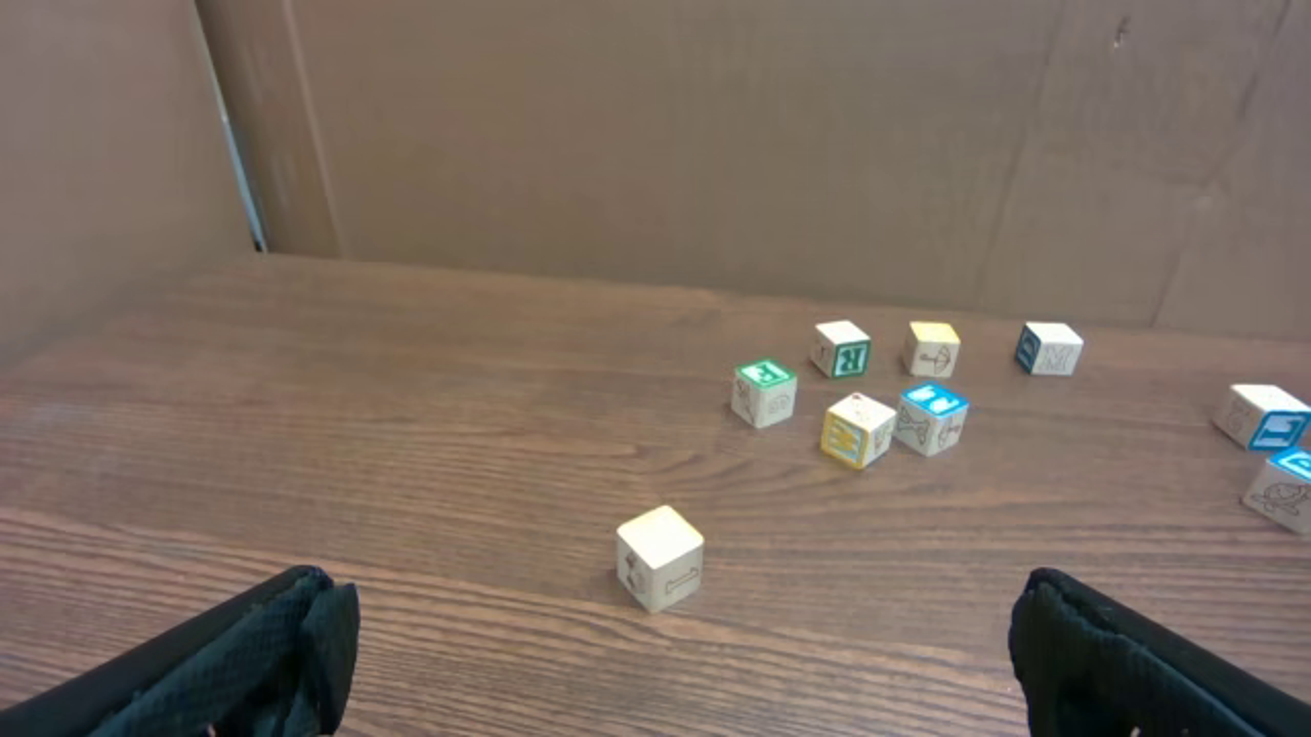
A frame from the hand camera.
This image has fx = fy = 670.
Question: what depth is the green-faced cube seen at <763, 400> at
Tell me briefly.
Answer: Around 41.6cm.

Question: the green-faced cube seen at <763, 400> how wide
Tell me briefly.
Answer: 4.0cm

